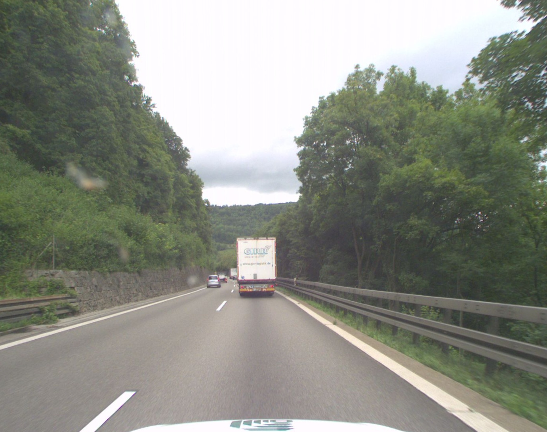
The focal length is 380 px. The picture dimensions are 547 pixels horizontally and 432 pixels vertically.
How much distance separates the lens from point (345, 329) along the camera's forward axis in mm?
10723

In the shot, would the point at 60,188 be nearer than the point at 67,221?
No

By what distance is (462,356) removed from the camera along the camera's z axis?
6643mm

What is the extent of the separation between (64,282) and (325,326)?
9.63 m

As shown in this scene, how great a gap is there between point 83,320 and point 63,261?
3.40 m

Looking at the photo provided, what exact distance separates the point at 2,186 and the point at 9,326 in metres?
8.65

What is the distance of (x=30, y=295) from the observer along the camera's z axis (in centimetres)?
1287

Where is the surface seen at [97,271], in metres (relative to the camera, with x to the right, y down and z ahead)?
(-8.06, 2.53, 16.97)

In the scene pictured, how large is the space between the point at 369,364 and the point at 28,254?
1286 cm

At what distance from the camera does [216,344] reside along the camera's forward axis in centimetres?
816

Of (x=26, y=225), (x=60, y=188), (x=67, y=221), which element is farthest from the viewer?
(x=60, y=188)

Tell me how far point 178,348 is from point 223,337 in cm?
176

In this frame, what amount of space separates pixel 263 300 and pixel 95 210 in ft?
35.6

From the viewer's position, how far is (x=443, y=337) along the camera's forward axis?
629cm

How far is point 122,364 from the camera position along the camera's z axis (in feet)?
20.1

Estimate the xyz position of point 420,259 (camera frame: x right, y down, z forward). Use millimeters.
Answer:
(8958, 2743, 23846)

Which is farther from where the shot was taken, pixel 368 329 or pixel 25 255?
pixel 25 255

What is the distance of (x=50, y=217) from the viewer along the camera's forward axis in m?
16.2

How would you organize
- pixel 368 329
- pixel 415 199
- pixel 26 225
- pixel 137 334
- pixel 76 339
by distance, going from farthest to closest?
pixel 415 199
pixel 26 225
pixel 368 329
pixel 137 334
pixel 76 339

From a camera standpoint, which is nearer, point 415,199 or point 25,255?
point 25,255

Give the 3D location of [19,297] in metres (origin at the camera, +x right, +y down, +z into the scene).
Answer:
(-8.63, 2.73, 12.38)

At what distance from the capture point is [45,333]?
949 centimetres

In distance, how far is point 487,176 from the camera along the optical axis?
15802 millimetres
